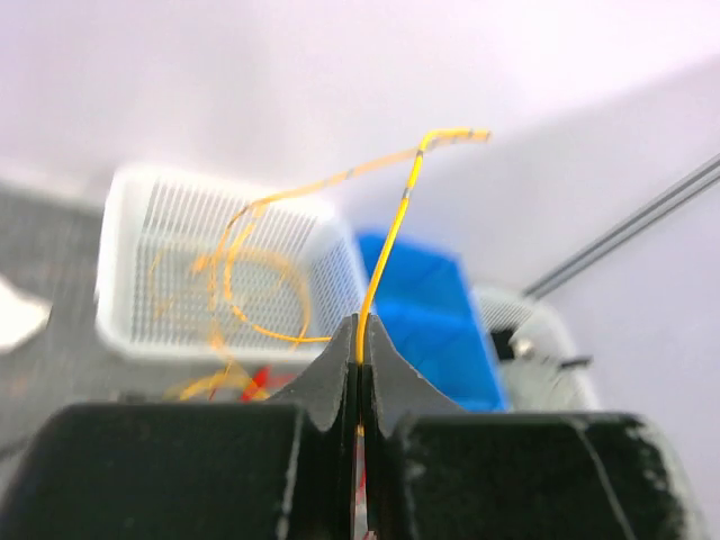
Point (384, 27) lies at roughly 50.3 cm from the camera.
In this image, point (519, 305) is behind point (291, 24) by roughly 42.9 cm.
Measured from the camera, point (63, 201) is 60.6 cm away.
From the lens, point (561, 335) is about 92.4 cm away.
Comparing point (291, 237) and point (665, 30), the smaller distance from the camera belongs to point (665, 30).
